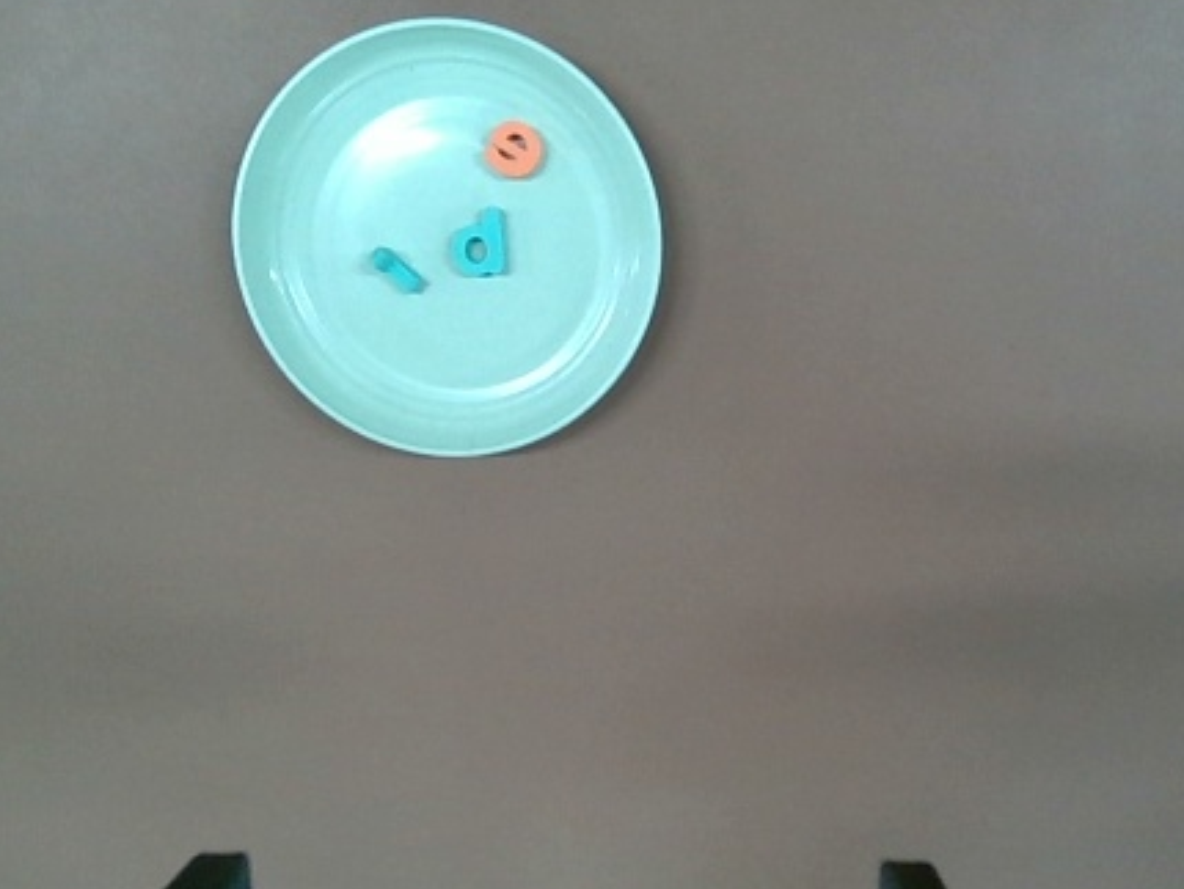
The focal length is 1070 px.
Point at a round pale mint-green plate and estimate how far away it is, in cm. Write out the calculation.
Pixel: (367, 150)
Opposite edges: (448, 20), (448, 455)
Apparent span = 455 - 20 = 435 px
Physical span ≈ 19.9 cm
Depth = focal length * physical span / apparent span = 1070 * 19.9 / 435 = 48.9 cm
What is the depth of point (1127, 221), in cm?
51.7
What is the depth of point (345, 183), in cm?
50.5
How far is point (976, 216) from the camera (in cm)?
51.6
